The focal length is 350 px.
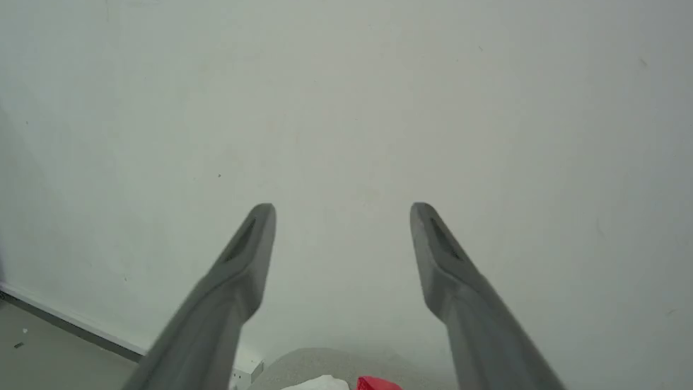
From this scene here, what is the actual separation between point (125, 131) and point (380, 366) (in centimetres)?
70.2

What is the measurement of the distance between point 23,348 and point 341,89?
46.78 inches

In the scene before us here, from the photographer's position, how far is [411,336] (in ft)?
2.102

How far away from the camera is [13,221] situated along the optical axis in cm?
108.4

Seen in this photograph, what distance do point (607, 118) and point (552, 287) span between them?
0.252 m

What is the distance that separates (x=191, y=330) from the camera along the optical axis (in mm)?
68

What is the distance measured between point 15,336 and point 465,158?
1359 mm

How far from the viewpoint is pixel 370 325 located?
667 millimetres

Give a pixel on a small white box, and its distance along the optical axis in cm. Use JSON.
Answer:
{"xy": [247, 367], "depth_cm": 79.5}

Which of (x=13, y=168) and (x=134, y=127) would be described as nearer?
(x=134, y=127)

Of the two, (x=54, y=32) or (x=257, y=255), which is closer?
(x=257, y=255)

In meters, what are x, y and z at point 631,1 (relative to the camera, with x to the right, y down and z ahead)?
(0.339, -0.229, 0.377)

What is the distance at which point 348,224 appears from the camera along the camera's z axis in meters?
0.621

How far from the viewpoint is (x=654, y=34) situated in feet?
1.243

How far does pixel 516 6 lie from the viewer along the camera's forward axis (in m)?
0.424

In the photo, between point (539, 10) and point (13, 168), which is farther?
point (13, 168)

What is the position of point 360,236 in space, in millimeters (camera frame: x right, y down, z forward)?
(22, 72, 619)

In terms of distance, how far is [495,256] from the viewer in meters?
0.538
